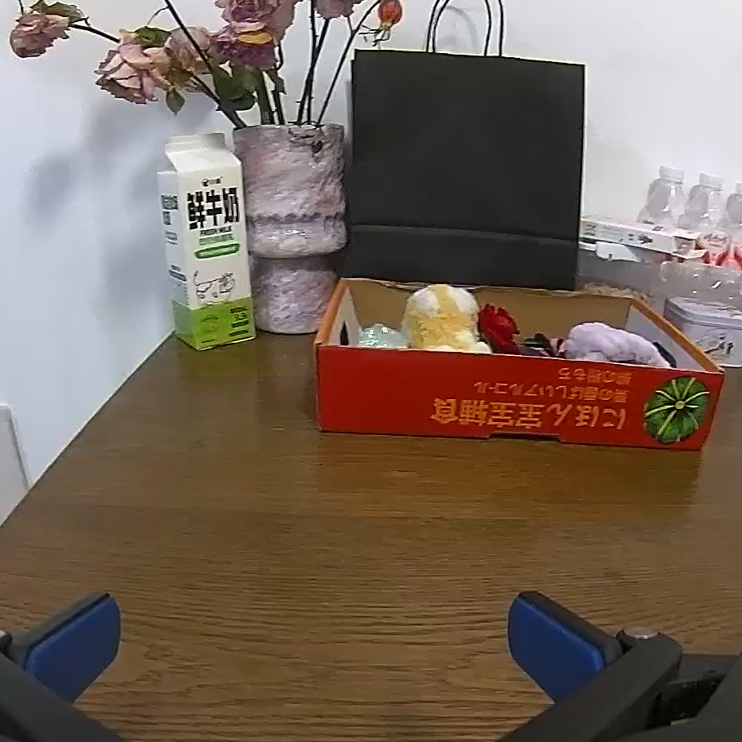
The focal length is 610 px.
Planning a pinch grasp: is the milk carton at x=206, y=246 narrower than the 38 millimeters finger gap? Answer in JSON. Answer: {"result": false}
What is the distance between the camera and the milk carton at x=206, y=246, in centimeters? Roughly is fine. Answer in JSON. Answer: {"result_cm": 60}
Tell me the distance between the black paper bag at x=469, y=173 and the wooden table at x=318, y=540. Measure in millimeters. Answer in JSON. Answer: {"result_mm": 442}
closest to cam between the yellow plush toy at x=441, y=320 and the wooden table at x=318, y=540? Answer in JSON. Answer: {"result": "wooden table"}
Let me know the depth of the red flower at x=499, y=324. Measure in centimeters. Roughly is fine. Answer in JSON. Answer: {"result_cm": 48}
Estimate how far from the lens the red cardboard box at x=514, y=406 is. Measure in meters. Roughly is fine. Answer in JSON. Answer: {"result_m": 0.43}
